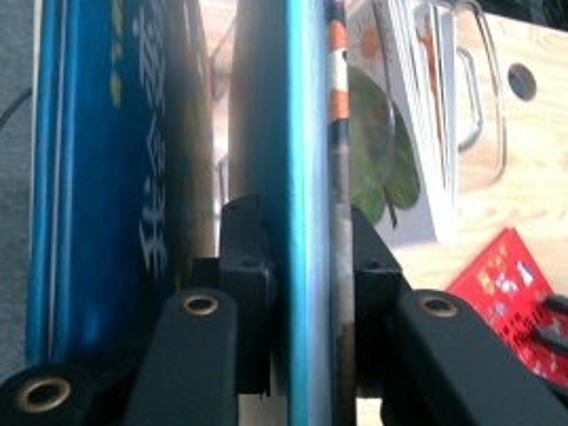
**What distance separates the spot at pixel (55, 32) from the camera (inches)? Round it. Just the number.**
3

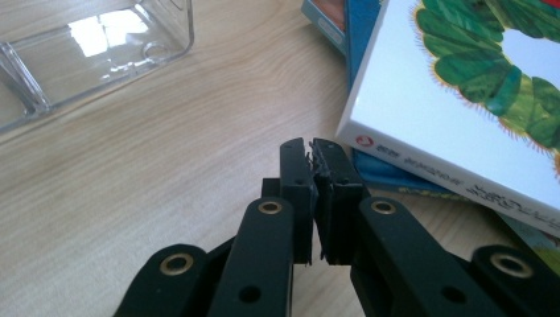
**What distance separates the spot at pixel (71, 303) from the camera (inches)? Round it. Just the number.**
4

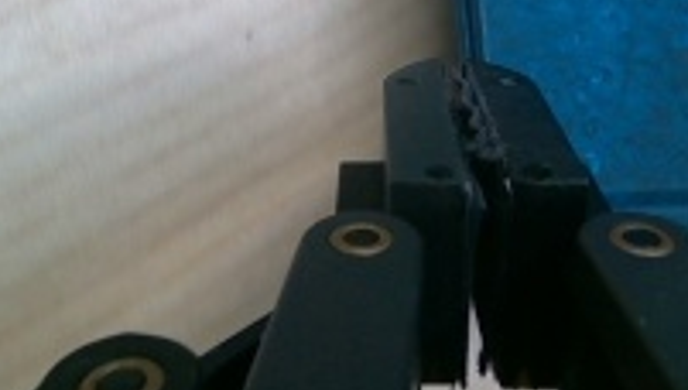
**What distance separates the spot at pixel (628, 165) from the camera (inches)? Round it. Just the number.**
5

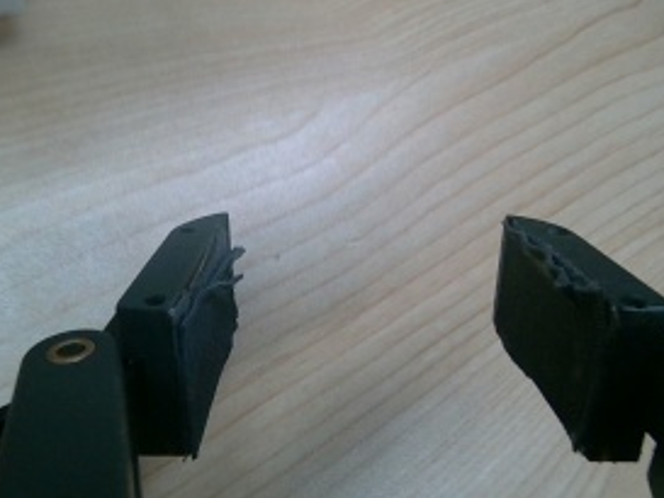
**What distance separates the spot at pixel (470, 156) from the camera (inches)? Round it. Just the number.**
6

